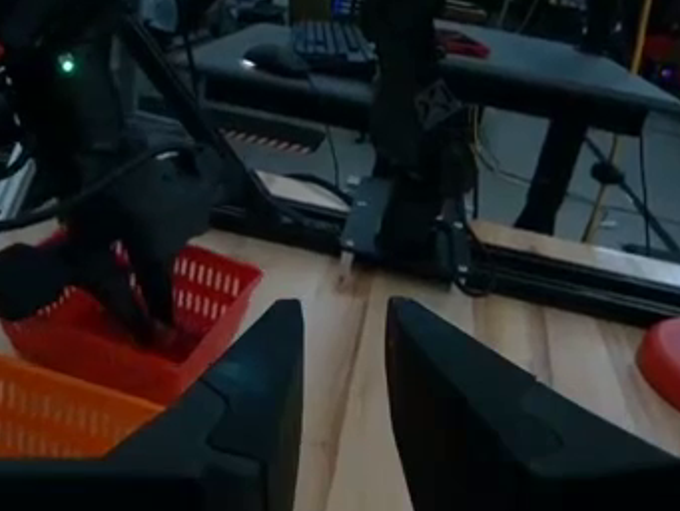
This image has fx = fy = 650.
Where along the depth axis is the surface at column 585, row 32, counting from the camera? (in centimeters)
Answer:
127.1 cm
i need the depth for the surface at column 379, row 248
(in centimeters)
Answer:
63.3 cm
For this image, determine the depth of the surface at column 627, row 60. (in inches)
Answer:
49.9 in
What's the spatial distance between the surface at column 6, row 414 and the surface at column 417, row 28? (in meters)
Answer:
0.397 m
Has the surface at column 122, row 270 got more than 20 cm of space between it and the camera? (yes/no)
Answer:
Yes
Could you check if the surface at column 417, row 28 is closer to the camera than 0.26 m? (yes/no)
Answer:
No
